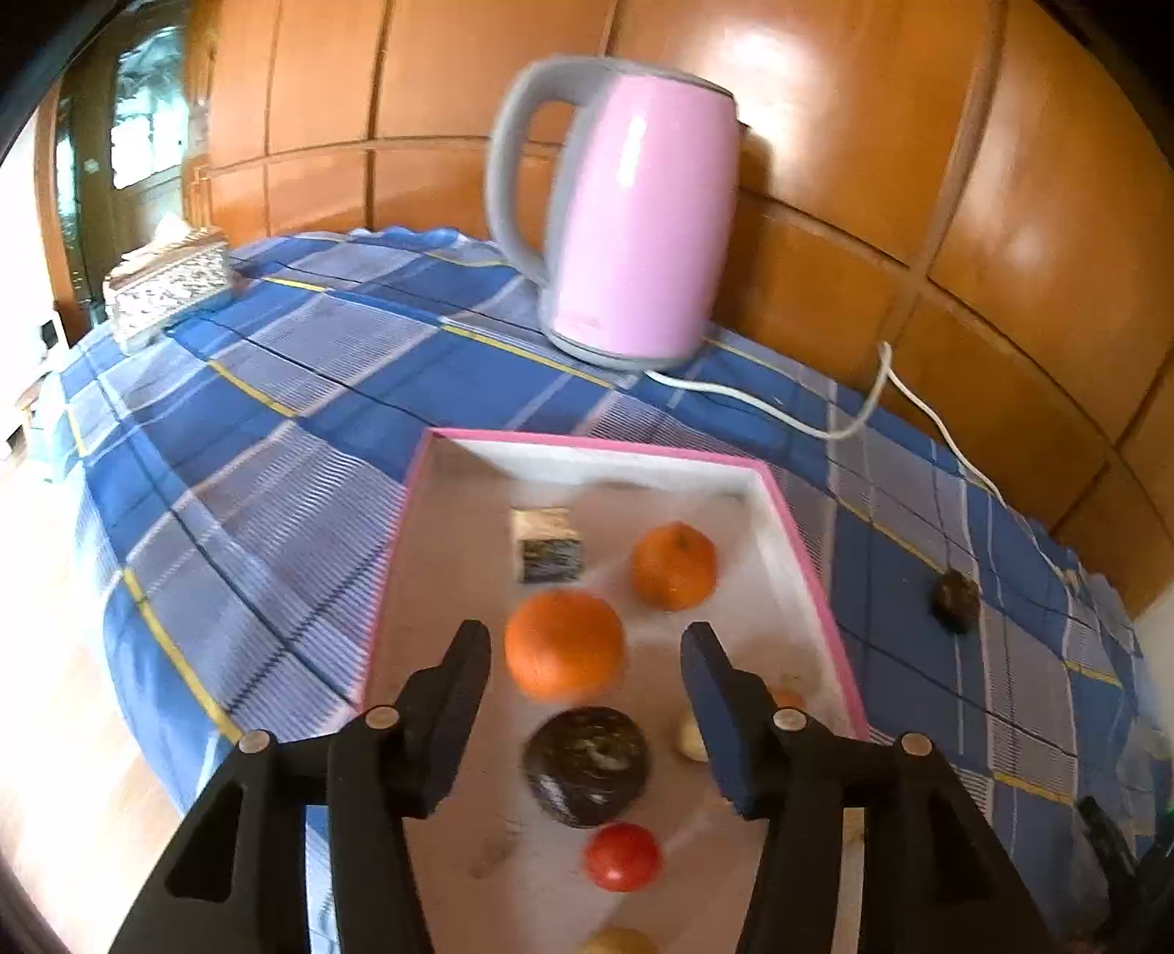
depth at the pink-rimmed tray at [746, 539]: 0.240 metres
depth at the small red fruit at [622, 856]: 0.109 metres
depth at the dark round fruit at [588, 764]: 0.129 metres
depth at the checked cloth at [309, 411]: 0.265 metres
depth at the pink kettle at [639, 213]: 0.256 metres
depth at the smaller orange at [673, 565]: 0.183 metres
